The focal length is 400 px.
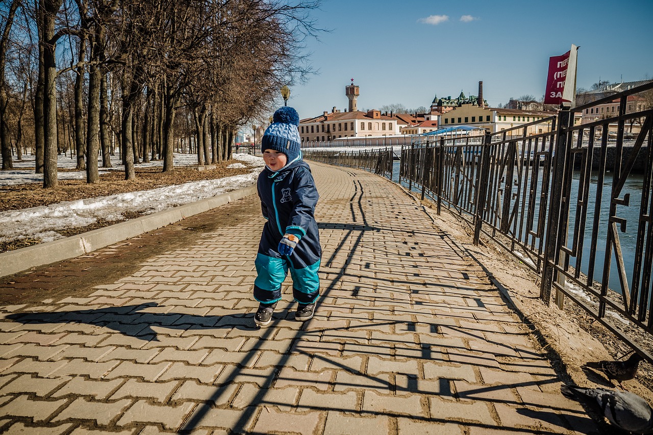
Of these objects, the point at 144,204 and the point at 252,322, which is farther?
the point at 144,204

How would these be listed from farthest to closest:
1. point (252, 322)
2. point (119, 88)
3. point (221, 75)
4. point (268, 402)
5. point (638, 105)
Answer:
point (119, 88), point (638, 105), point (221, 75), point (252, 322), point (268, 402)

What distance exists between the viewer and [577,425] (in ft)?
6.88

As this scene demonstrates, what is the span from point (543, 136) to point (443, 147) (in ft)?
16.6

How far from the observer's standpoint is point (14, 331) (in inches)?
128

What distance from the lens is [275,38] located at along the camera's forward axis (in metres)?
14.6

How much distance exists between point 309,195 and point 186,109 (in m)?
31.3

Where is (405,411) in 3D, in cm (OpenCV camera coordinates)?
(44, 107, 221)

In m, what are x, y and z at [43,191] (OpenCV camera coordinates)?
(-7.52, -0.69, 10.62)

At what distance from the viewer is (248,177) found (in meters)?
17.3

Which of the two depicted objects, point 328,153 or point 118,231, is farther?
point 328,153

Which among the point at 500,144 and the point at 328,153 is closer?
the point at 500,144

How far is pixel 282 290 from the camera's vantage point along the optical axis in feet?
13.5

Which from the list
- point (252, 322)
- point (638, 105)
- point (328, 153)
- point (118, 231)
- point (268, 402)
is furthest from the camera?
point (328, 153)

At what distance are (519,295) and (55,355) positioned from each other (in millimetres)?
4009

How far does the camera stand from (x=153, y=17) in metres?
11.0

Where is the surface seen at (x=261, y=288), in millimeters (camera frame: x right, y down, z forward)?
(-520, 571, 3227)

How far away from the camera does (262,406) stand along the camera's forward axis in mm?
2254

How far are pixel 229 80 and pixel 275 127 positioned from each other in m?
12.4

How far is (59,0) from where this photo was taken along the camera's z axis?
34.5 feet

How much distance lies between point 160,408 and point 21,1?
11307 mm

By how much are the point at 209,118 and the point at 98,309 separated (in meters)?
26.0

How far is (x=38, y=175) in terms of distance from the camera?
16.5m
